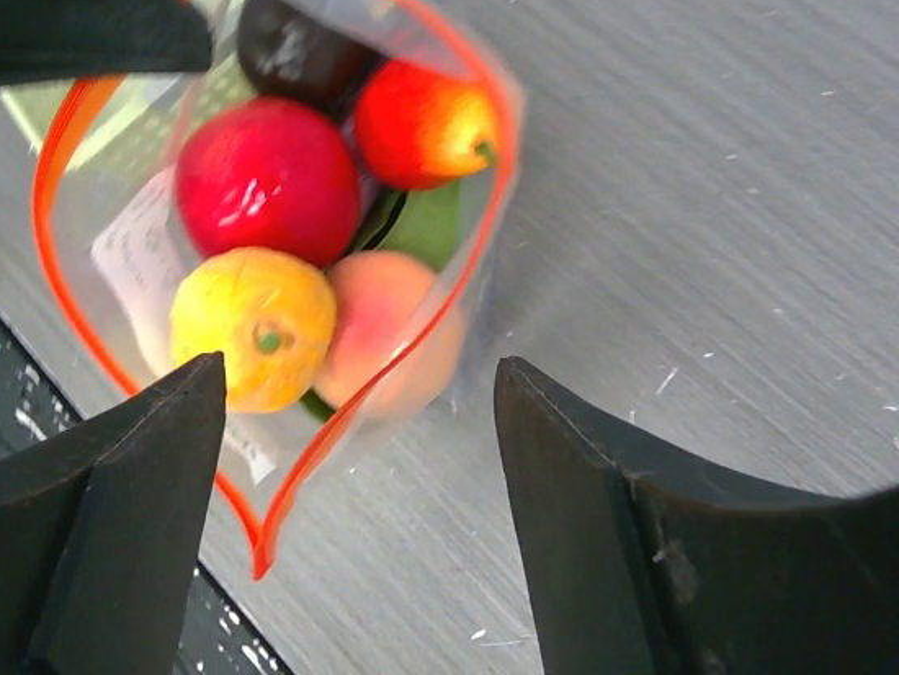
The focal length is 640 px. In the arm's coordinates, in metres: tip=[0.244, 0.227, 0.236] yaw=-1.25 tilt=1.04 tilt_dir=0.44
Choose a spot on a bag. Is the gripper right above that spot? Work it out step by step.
Bag: pixel (348, 128)
Spot straight below the gripper: (443, 380)
Offset right in the picture ≈ -0.029 m
Offset up in the picture ≈ 0.107 m
Picture right, in the arm's axes = (cos(yaw), sin(yaw)) = (cos(-1.25), sin(-1.25)) = (0.315, -0.949)
Picture up, in the arm's axes = (-sin(yaw), cos(yaw)) = (0.949, 0.315)
Move = offset right × picture right + offset up × picture up = -0.029 × (0.315, -0.949) + 0.107 × (0.949, 0.315) = (0.092, 0.061) m
Target = tip + move = (0.244, 0.227) + (0.092, 0.061) = (0.336, 0.288) m
Length of the move = √(0.092² + 0.061²) = 0.110 m
Lined up (within 0.02 m)? 0.110 ≥ 0.02, so no
